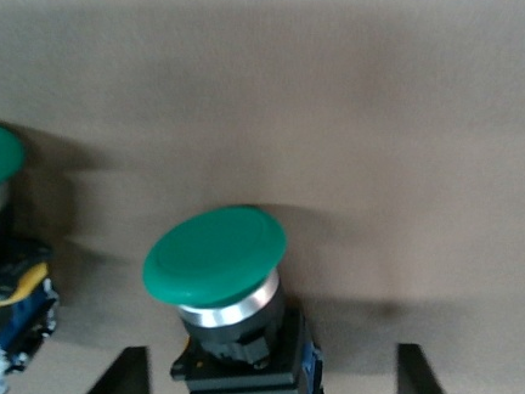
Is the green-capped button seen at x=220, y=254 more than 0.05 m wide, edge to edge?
No.
